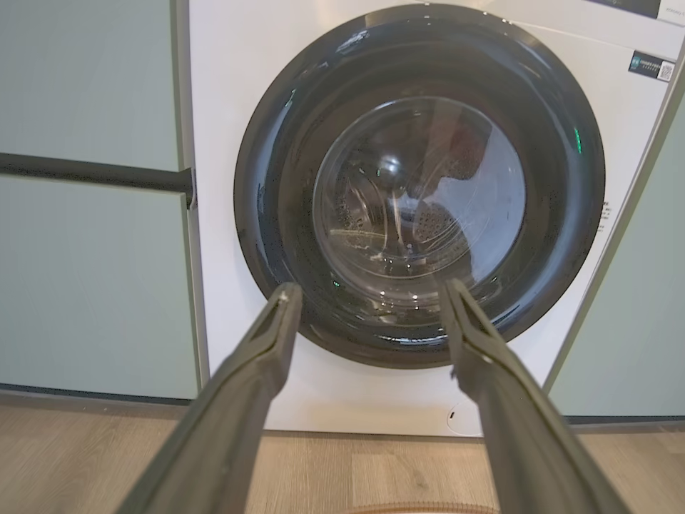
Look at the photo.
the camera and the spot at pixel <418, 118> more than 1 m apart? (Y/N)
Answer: N
